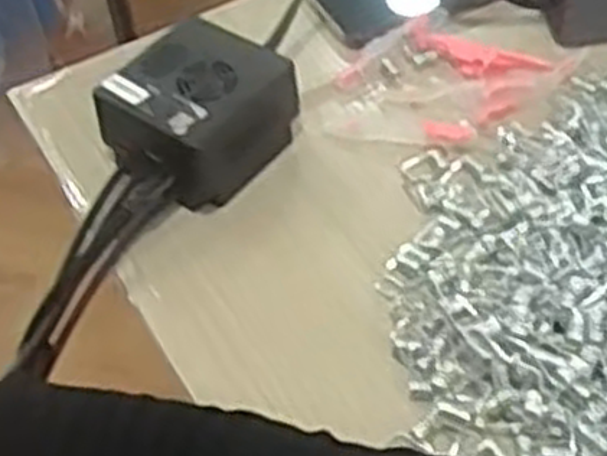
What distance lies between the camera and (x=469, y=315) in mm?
474

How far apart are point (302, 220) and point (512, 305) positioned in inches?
4.59

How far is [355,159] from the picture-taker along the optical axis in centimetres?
55.3

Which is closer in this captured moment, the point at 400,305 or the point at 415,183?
the point at 400,305

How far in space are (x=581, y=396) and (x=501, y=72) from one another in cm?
19.8

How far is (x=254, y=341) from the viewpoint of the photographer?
49.0 cm

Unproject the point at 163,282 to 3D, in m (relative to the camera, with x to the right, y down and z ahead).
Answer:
(-0.066, 0.025, 0.510)

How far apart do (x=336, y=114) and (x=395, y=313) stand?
0.136m

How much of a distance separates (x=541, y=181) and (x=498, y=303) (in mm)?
78

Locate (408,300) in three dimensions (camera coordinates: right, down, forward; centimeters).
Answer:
(4.7, 3.2, 48.8)

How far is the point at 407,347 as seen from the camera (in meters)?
0.473

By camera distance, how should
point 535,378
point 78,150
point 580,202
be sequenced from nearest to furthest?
point 535,378 → point 580,202 → point 78,150

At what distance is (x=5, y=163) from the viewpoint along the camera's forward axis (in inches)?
60.29

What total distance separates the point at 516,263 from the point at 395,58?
0.163 m

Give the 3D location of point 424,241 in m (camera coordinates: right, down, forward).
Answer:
(0.056, 0.006, 0.507)

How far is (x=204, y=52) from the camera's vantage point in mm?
538

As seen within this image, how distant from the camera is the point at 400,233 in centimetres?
52.0

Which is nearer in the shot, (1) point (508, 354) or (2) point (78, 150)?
(1) point (508, 354)

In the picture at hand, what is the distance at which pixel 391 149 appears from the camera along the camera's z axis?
0.555 m

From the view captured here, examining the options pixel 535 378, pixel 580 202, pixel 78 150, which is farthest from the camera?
pixel 78 150

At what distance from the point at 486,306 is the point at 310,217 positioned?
103mm

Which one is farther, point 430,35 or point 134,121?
point 430,35

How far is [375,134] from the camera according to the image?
0.563 m
